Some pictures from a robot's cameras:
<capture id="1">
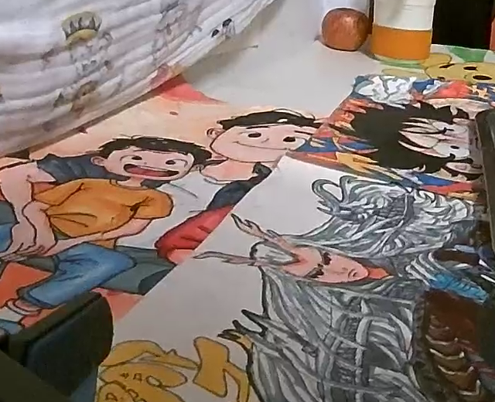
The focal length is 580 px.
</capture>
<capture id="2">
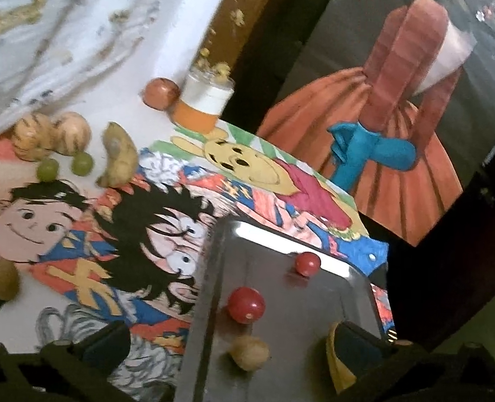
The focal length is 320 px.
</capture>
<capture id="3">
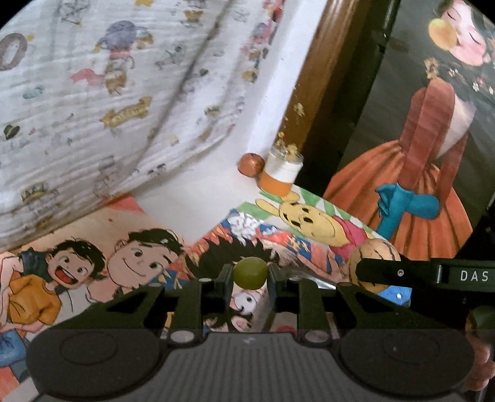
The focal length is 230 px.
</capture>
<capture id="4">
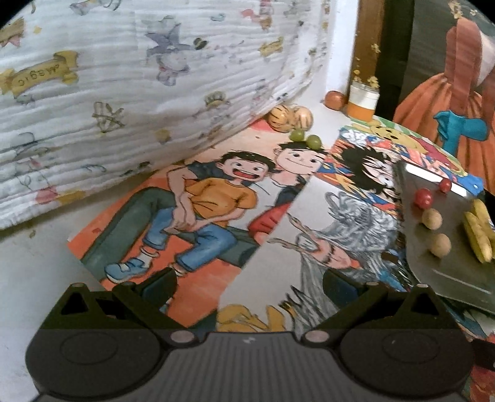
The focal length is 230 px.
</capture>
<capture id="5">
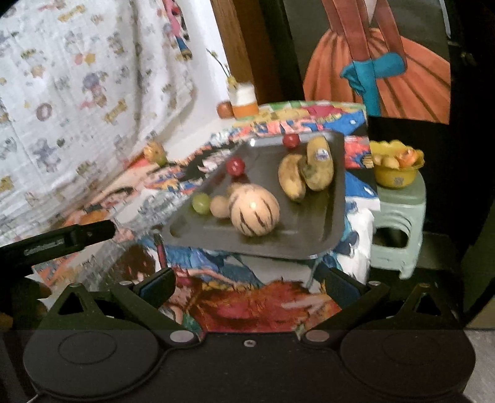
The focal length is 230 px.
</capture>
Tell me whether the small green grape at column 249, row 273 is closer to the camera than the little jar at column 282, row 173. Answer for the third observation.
Yes.
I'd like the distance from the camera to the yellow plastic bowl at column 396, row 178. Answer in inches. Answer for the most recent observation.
22.7 in.
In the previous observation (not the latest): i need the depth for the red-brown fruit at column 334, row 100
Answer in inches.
21.8 in.
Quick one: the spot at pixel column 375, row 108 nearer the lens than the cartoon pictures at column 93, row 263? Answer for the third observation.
No.
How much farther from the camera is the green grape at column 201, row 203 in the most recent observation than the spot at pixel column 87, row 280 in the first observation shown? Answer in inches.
1.8 in.
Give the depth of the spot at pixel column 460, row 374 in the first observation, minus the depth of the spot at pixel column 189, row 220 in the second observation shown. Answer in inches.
-6.4 in.
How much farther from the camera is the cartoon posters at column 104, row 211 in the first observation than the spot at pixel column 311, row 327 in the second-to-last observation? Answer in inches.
6.5 in.
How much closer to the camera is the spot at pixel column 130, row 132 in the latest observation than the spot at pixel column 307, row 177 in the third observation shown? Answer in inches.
13.6 in.
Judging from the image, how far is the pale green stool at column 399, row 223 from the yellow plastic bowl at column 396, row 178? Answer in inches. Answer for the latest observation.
6.1 in.
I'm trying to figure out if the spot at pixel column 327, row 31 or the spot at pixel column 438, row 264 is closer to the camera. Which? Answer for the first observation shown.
The spot at pixel column 438, row 264.
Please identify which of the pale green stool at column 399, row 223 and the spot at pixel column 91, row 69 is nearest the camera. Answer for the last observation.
The spot at pixel column 91, row 69.
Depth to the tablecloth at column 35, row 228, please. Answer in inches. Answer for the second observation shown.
8.8 in.
